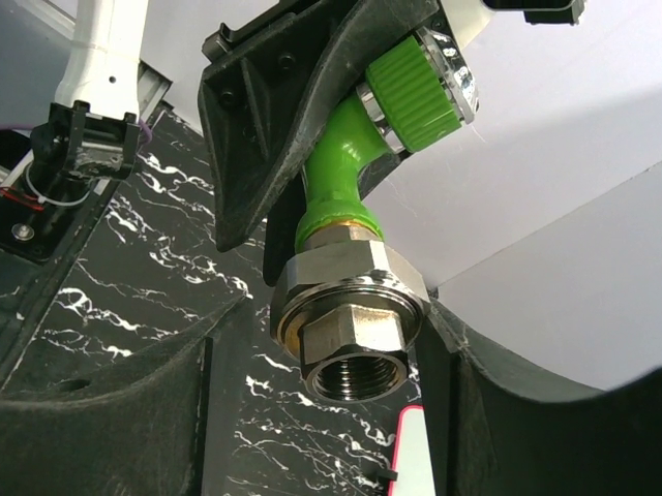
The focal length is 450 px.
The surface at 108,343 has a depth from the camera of 0.500 m.
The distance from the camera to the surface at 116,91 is 0.458 m.
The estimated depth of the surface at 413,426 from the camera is 0.725 m.
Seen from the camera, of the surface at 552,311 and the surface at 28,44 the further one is the surface at 552,311.
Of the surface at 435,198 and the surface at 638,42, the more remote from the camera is the surface at 435,198.
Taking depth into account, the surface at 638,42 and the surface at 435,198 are 0.420 m apart.
